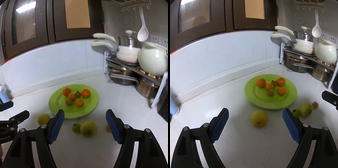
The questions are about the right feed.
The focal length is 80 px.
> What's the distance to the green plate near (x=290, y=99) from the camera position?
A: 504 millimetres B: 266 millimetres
B
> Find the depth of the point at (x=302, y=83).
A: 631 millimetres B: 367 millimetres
B
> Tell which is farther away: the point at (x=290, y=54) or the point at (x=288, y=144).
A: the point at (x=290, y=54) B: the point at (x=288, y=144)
A
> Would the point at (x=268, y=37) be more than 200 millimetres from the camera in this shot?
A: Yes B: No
A
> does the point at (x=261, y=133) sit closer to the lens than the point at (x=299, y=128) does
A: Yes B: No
B
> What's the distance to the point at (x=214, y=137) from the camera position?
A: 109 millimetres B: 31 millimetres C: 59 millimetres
C
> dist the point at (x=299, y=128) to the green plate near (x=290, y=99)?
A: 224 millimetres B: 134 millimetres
A
